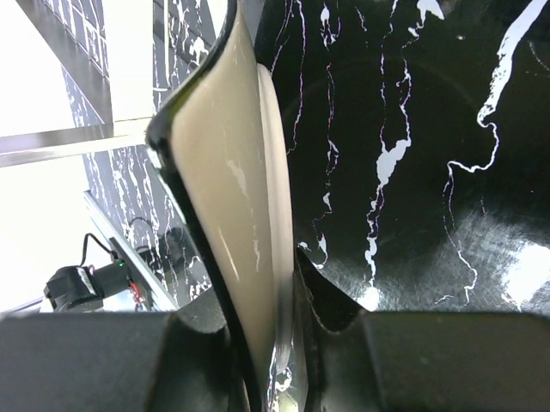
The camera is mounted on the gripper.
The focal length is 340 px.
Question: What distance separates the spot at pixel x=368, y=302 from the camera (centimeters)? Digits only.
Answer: 21.7

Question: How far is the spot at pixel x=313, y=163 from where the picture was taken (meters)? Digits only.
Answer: 0.217

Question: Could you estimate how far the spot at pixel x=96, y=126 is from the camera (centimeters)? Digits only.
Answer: 23.7

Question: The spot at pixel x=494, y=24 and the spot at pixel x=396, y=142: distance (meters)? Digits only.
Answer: 0.061

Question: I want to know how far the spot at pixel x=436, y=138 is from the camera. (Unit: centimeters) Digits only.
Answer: 15.3

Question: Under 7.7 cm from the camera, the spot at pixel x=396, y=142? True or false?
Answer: False

